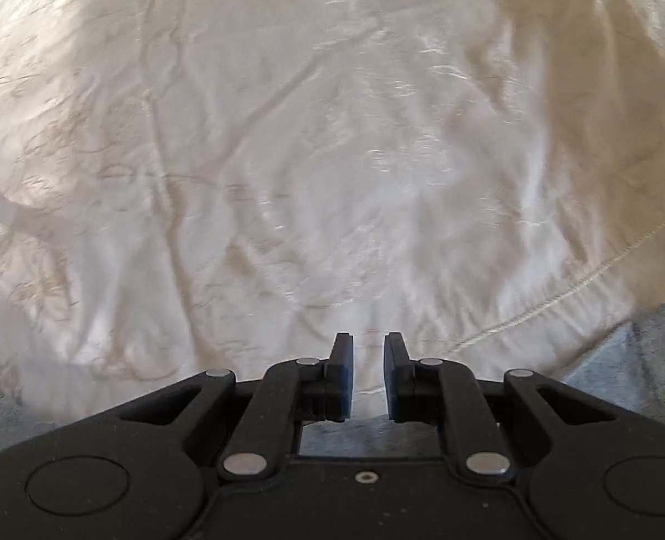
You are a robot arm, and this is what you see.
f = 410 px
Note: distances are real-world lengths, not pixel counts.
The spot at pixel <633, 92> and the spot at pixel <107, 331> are 0.574 m apart.
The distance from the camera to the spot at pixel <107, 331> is 0.293 m.
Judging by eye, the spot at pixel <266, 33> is 0.402 m from the camera.
